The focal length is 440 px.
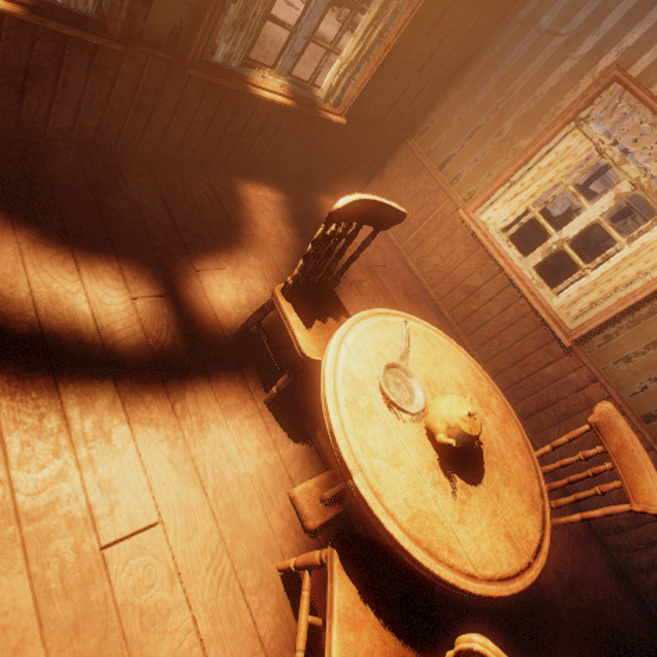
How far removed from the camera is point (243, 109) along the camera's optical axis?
3.36 meters

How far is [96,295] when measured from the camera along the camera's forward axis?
2434 millimetres

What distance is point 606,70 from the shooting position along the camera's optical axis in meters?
3.48

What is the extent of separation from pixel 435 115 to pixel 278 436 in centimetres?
369

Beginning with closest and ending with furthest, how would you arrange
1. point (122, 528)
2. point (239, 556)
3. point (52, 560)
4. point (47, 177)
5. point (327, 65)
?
point (52, 560) < point (122, 528) < point (239, 556) < point (47, 177) < point (327, 65)

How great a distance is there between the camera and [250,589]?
82.0 inches

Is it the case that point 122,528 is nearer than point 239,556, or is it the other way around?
point 122,528

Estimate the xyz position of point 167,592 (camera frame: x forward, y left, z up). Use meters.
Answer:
(1.89, 0.66, -1.06)

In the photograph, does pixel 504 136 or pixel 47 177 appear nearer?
pixel 47 177

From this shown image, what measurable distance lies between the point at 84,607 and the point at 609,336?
12.9ft

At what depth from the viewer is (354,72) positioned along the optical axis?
11.7 ft

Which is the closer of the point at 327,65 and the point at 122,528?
the point at 122,528

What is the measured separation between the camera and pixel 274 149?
3.90 m

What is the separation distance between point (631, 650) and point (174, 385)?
3.68 metres

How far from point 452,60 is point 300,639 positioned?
180 inches

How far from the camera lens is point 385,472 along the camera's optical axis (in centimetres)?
182

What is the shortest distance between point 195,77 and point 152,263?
52.9 inches

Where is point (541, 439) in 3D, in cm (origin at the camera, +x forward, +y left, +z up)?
(420, -194, -100)

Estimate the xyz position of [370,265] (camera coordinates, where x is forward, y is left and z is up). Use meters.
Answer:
(4.39, -0.41, 0.64)

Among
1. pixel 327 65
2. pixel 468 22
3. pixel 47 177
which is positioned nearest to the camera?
pixel 47 177

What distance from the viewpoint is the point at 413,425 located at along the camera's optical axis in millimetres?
2088

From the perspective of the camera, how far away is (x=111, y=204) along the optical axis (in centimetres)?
287

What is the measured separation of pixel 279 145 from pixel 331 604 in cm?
347
